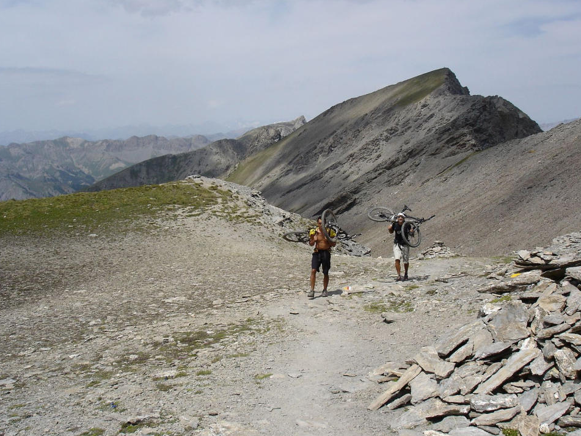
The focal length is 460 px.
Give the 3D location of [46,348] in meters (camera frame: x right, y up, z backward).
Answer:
(-6.87, -3.68, -12.89)

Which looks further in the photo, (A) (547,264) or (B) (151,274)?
(B) (151,274)

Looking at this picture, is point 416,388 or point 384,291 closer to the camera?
point 416,388

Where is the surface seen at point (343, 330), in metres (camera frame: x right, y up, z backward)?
(1.47, -3.11, -12.81)

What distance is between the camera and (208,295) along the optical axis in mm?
17679

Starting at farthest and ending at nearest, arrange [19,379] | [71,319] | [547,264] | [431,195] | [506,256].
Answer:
1. [431,195]
2. [506,256]
3. [71,319]
4. [547,264]
5. [19,379]

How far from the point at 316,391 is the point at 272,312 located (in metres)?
6.01

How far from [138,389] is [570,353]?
801 cm

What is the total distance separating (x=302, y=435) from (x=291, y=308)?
795 cm

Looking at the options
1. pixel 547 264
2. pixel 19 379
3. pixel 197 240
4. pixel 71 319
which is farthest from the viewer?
pixel 197 240

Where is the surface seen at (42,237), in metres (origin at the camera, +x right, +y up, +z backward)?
(-15.37, -1.23, -28.34)

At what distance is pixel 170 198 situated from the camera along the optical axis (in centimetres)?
3736

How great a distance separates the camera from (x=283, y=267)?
2261 cm

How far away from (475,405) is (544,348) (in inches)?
61.7

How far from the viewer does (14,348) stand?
13.0m

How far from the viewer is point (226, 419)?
804cm

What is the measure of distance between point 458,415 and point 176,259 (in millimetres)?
19297

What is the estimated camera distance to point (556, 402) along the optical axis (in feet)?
21.9

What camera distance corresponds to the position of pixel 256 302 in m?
16.4

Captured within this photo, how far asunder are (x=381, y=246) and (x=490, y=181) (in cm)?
1418

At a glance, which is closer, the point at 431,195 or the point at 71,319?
the point at 71,319

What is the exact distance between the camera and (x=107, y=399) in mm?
9180

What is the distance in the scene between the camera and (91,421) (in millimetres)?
8252
